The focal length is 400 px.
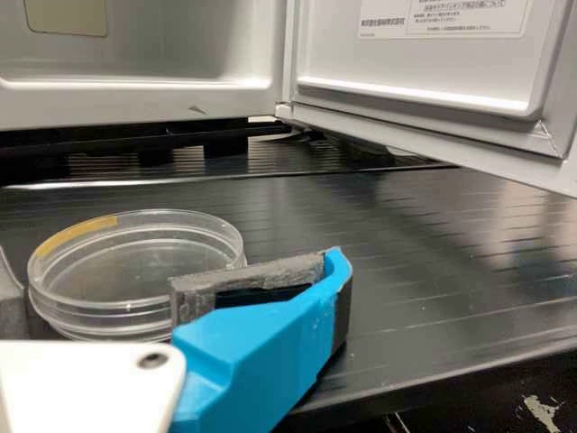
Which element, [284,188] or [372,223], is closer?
[372,223]

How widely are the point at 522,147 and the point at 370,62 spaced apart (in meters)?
0.162

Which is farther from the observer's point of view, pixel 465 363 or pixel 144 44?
pixel 144 44

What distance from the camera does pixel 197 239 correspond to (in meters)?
0.232

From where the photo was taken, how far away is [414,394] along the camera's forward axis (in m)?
0.149

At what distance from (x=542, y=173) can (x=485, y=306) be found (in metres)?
0.104

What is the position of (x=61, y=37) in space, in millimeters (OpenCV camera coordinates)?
(-329, -260, 601)

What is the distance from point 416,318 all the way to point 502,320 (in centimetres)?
4.0

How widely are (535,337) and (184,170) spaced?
32.3 cm

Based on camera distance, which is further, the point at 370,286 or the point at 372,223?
the point at 372,223

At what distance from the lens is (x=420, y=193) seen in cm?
36.1

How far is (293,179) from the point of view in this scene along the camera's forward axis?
383 mm

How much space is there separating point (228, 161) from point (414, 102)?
20.9 cm

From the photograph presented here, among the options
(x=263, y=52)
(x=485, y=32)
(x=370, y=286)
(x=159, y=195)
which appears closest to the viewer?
(x=370, y=286)

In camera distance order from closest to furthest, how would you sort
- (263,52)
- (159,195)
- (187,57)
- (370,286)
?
(370,286) → (159,195) → (263,52) → (187,57)

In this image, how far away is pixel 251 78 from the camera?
52.6cm

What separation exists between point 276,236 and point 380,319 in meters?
0.098

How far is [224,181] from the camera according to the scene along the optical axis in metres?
0.371

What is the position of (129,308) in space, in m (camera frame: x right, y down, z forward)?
(-0.055, 0.033, 0.144)

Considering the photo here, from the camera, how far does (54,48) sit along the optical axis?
1.971ft

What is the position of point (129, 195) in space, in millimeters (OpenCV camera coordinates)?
(-125, -15, 326)

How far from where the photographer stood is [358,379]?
148 mm

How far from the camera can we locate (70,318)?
147 mm
